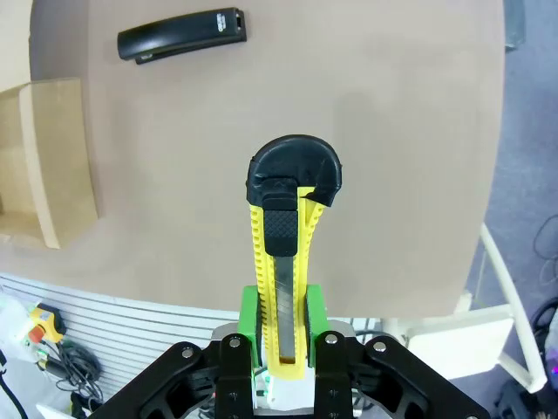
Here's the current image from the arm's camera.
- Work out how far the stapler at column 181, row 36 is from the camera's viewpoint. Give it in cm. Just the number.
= 23.6
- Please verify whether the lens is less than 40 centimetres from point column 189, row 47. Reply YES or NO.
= YES
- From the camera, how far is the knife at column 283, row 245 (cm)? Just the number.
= 12.3
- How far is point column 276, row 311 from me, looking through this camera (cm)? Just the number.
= 14.1
